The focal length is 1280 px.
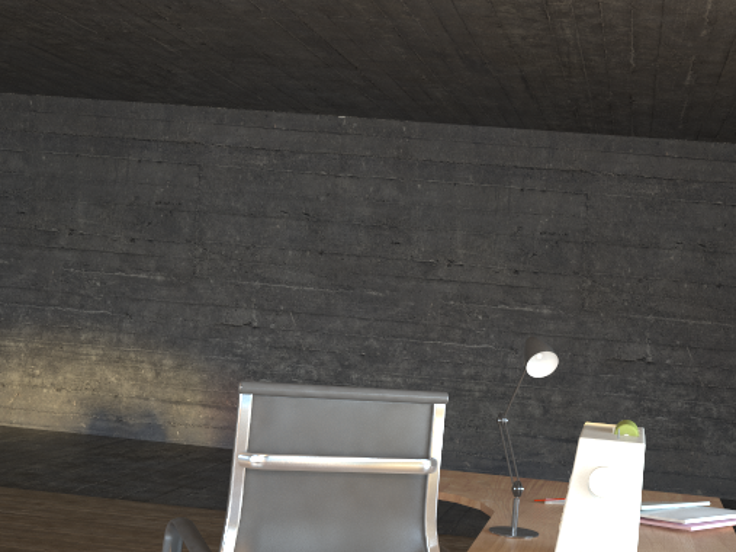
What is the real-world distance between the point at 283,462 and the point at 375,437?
0.68ft

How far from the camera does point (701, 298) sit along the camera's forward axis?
925cm

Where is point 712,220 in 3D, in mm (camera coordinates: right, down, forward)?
(2533, -410, 9253)

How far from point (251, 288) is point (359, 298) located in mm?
842

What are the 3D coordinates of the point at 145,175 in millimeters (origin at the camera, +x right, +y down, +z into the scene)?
(-1716, -790, 10154)

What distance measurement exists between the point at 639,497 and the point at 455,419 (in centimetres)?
754

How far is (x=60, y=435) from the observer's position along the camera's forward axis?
1001 centimetres

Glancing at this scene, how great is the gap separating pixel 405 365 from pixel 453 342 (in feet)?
1.32

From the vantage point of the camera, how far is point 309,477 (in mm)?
2627

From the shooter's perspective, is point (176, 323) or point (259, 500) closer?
point (259, 500)

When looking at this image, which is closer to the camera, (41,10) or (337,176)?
(41,10)

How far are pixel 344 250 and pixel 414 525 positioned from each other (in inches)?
282

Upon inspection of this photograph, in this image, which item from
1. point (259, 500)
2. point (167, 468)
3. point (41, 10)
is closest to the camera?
point (259, 500)

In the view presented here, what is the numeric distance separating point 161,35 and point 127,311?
344 cm

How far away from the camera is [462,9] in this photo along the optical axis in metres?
5.76

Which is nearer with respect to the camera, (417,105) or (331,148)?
(417,105)

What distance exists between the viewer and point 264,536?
2.59m

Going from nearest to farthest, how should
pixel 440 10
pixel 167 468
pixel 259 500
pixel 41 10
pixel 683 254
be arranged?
pixel 259 500 → pixel 440 10 → pixel 41 10 → pixel 167 468 → pixel 683 254

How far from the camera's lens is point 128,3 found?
21.0 ft

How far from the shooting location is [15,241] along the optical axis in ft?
34.0

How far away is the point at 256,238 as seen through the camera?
32.7 ft

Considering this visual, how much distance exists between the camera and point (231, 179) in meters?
10.0

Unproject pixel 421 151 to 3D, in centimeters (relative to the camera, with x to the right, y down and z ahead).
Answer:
(41, -94, 971)
